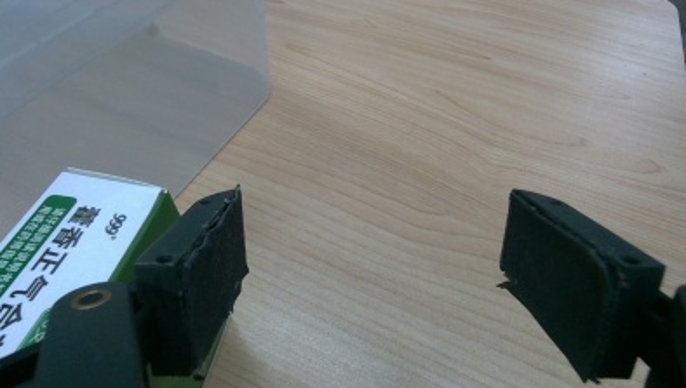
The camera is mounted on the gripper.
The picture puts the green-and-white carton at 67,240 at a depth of 7.8cm.
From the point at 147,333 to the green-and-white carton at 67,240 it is 3.4cm.
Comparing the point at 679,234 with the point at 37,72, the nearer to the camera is the point at 37,72.
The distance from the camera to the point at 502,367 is 15.3cm.
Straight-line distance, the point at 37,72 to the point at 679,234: 28.2cm.
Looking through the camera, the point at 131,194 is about 8.6cm away.
